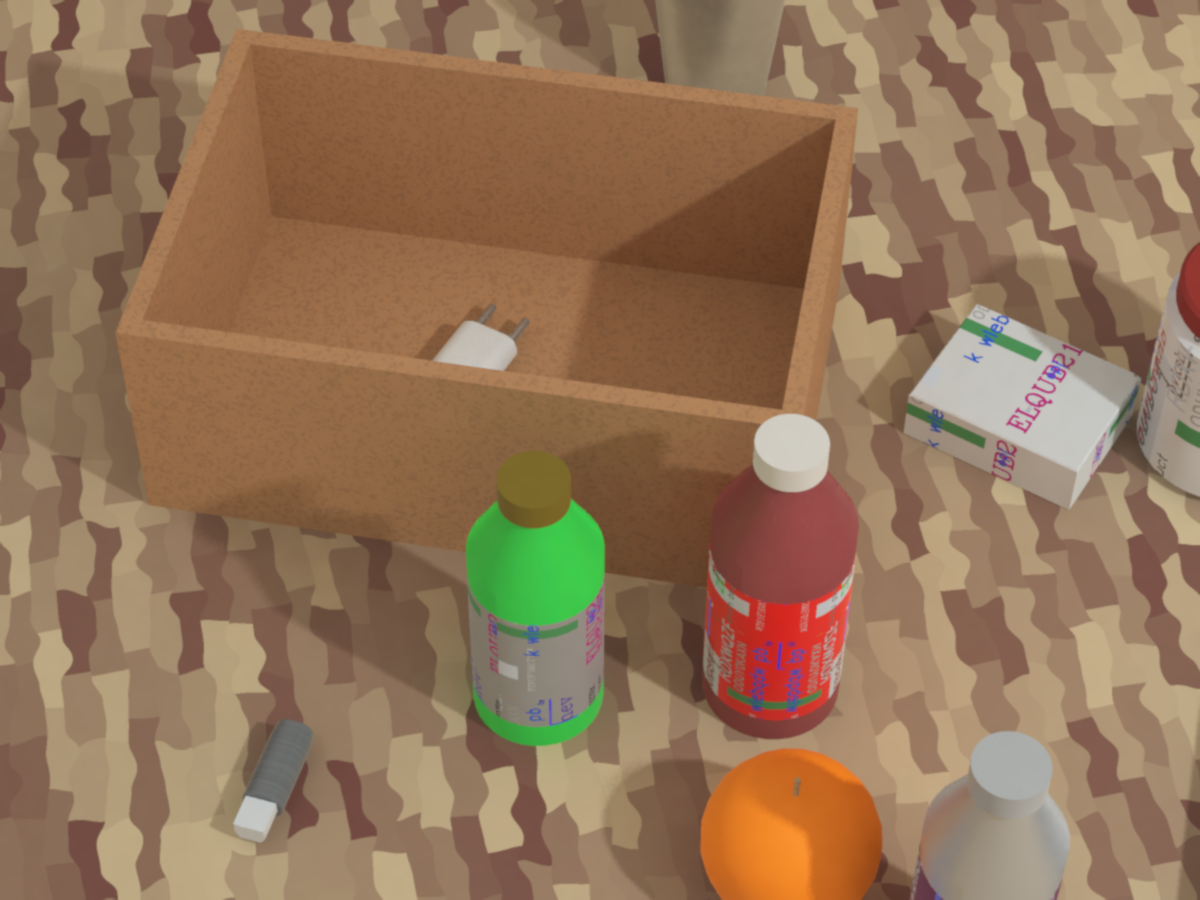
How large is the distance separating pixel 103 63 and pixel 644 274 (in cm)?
32.9

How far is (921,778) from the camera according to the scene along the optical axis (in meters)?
1.195

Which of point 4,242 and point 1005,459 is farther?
point 4,242

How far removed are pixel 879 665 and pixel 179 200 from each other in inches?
14.91

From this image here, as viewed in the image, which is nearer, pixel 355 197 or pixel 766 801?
pixel 766 801

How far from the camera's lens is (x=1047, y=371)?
1307mm

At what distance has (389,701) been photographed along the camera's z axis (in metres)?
1.220

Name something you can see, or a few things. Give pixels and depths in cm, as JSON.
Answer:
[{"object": "box", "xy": [1022, 405], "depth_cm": 129.3}]

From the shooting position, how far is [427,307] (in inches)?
53.82

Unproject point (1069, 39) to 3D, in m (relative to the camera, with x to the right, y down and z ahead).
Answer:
(0.255, -0.223, 1.500)

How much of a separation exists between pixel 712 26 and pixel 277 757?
0.446 metres

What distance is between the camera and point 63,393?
4.377ft

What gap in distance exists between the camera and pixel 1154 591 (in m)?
1.261

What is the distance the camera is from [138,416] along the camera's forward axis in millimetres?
1240

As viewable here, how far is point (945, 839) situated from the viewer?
1.037 meters

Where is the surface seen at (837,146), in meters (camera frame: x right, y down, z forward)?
(0.110, -0.140, 1.274)

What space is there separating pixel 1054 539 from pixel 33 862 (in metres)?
0.483

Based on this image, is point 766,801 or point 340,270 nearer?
point 766,801
